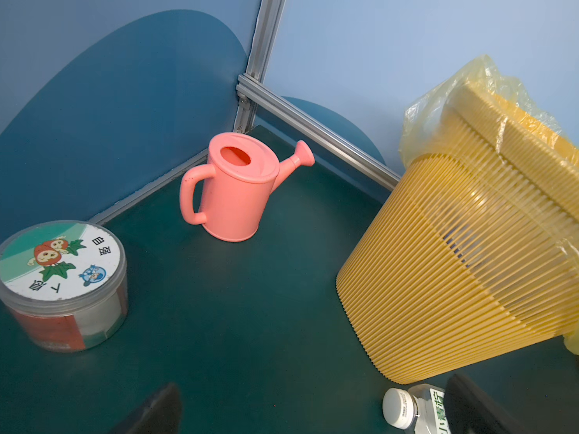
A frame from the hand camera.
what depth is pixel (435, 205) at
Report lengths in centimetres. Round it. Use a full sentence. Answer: The range from the camera to pixel (435, 205) is 26 cm.
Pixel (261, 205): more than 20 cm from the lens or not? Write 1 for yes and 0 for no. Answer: 1
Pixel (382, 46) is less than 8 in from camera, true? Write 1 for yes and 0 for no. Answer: 0
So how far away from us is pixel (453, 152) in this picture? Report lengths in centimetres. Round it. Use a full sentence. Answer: Pixel (453, 152) appears at a camera distance of 24 cm.
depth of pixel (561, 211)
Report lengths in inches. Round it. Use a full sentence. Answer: Pixel (561, 211) has a depth from the camera of 7 in.
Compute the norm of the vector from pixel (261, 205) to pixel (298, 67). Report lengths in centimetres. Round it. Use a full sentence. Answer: Taking depth into account, pixel (261, 205) and pixel (298, 67) are 34 cm apart.
